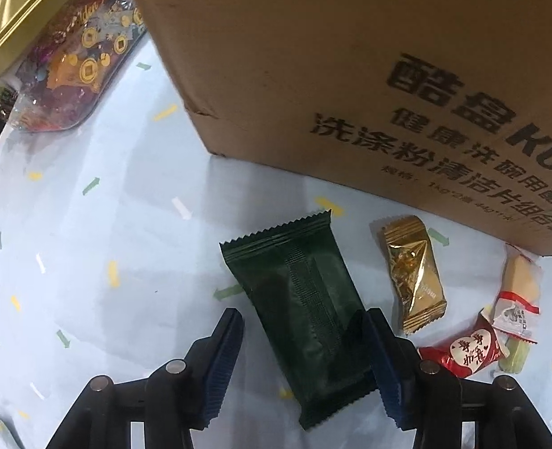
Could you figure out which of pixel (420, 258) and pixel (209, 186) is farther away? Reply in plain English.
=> Pixel (209, 186), it's more distant.
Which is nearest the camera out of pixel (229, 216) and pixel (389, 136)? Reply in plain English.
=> Going with pixel (389, 136).
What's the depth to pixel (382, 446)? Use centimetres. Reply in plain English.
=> The depth is 11 cm.
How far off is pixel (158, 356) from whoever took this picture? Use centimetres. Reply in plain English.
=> It's roughly 12 cm from the lens.
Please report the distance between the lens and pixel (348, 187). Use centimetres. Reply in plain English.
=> That's 14 cm.
